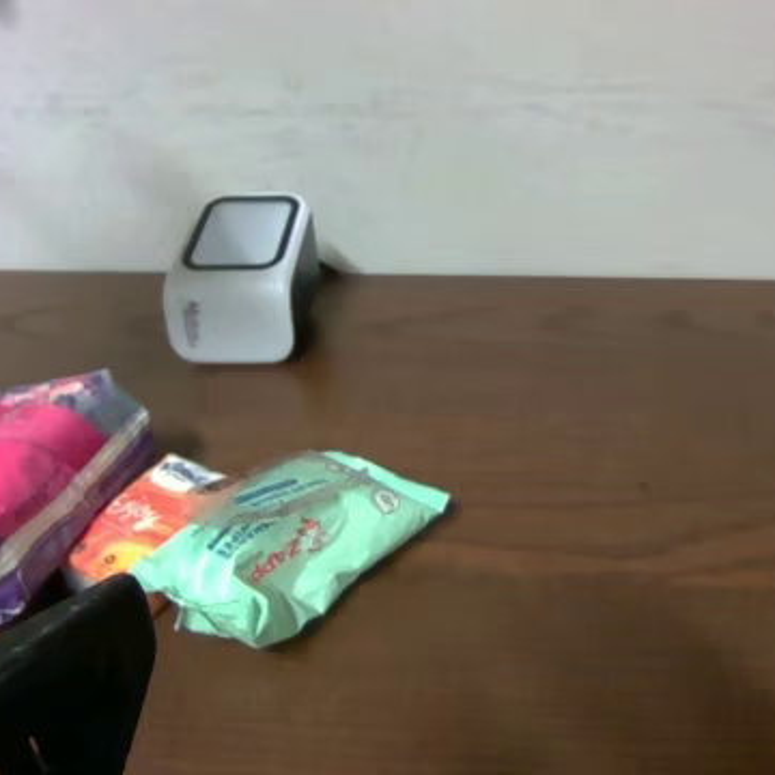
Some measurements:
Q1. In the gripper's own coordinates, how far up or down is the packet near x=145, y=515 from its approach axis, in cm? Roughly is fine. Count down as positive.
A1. 11

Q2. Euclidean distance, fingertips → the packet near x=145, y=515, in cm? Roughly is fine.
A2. 27

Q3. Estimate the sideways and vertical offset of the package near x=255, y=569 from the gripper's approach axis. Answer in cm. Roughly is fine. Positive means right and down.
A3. -10, 11

